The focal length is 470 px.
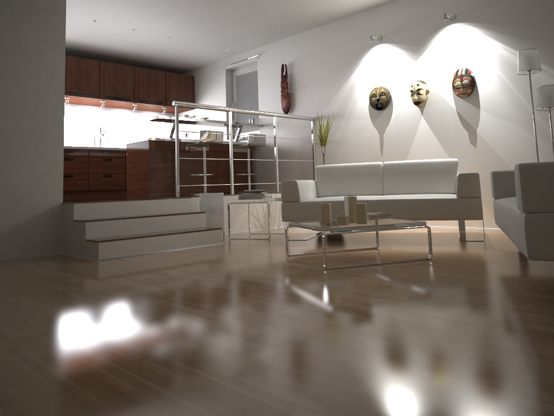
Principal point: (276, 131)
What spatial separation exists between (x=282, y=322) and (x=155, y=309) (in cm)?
62

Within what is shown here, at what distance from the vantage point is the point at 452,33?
540 centimetres

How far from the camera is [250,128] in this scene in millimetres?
7667

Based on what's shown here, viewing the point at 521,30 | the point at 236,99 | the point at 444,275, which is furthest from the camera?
the point at 236,99

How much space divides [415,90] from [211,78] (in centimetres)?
424

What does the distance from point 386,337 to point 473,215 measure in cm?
265

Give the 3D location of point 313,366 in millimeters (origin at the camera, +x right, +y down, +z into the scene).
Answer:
(105, 673, 1362)

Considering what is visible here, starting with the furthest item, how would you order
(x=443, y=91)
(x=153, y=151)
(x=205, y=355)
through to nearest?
1. (x=153, y=151)
2. (x=443, y=91)
3. (x=205, y=355)

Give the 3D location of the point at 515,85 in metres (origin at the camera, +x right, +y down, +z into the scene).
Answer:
(2.46, -0.48, 4.87)

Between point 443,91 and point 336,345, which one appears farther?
point 443,91

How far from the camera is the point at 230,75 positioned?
8445 mm

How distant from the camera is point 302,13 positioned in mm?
6304

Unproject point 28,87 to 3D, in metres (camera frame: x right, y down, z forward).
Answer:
(-2.18, -0.39, 4.15)

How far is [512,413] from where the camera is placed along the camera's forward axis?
3.44 ft

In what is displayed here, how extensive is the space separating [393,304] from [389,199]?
222cm

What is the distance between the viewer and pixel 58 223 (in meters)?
4.21

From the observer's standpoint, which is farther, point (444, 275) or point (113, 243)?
point (113, 243)

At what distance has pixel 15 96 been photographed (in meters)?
4.07

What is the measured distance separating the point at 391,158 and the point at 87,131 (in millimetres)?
5194

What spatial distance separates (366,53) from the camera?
623cm

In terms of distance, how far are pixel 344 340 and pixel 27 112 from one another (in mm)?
3607

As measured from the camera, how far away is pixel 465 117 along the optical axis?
523cm

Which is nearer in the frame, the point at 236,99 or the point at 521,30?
the point at 521,30
